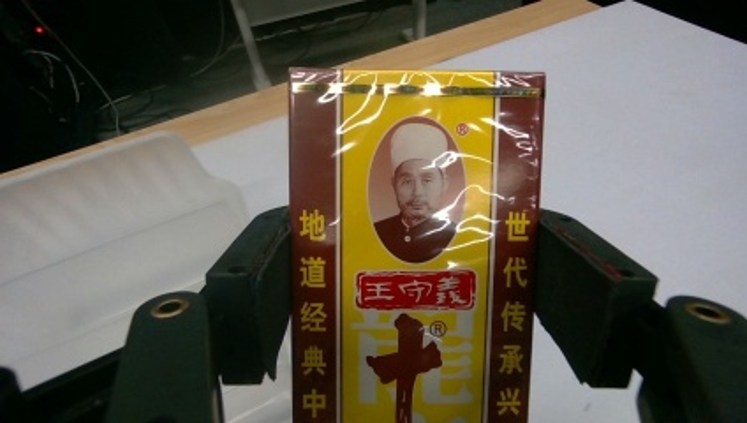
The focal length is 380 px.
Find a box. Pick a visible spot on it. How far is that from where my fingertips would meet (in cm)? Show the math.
Where the fingertips would meet: at (408, 233), depth ≈ 11.2 cm
Box: at (416, 141), depth ≈ 8.4 cm
Forward = object depth - fingertip depth = 8.4 - 11.2 = -2.8 cm
Right of the fingertips ≈ -0.1 cm
Down from the fingertips ≈ -2.2 cm
Total distance = √(forward² + right² + down²) = √((-2.8)² + (-0.1)² + (-2.2)²) = 3.6 cm
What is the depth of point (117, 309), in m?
0.233
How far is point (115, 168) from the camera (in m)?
0.213
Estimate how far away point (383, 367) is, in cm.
9.0
